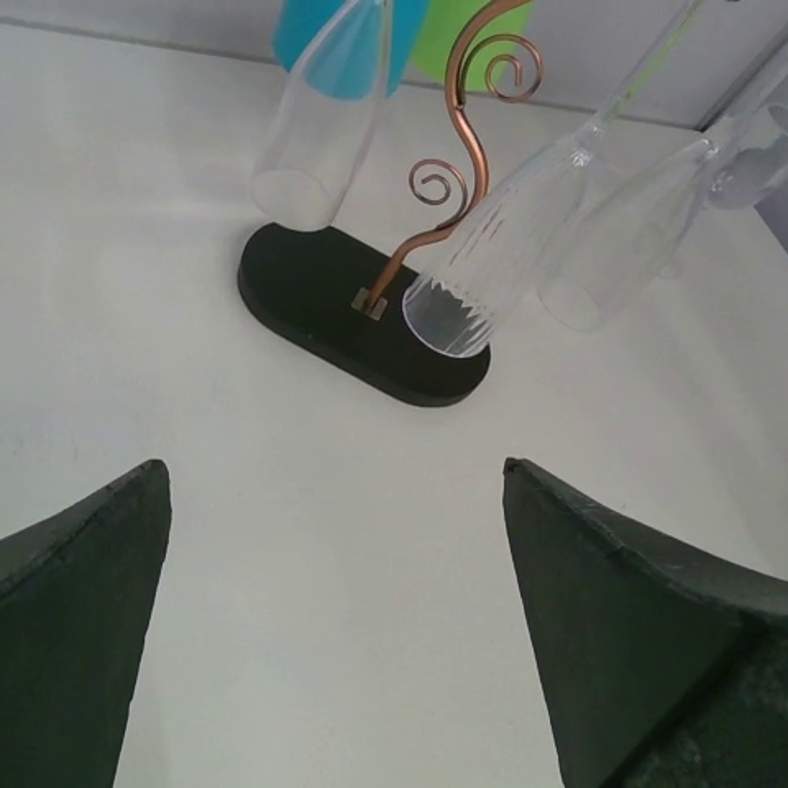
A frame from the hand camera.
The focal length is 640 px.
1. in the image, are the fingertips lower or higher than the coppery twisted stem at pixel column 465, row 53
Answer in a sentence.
In the image, the fingertips appear lower than the coppery twisted stem at pixel column 465, row 53.
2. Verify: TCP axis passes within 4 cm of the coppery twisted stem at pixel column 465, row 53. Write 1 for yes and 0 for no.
0
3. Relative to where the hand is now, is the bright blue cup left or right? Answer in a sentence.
It's left for the bright blue cup.
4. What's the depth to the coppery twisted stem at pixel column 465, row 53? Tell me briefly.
Somewhere near 35.1 cm.
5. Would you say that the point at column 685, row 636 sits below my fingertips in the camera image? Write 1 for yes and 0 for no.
1.
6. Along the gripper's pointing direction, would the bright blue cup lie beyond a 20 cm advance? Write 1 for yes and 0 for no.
1
